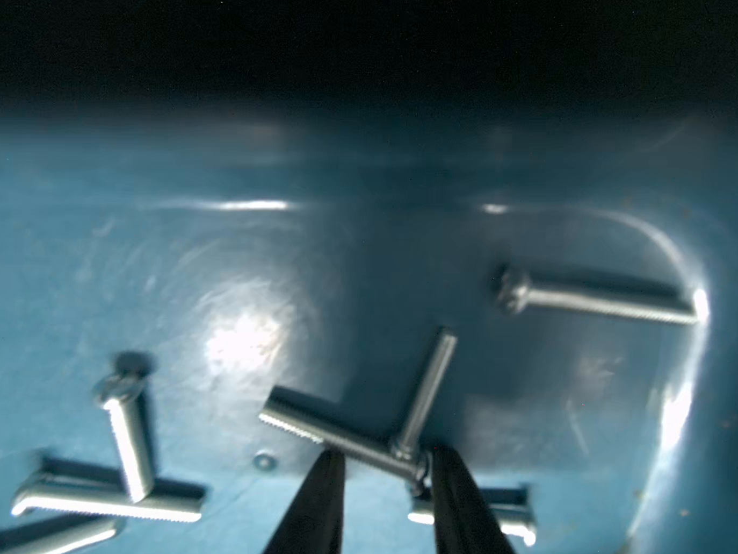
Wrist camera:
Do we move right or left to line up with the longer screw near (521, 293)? Right
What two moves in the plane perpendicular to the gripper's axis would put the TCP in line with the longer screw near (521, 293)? Right: 2.8 cm, up: 4.6 cm
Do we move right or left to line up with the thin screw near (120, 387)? Left
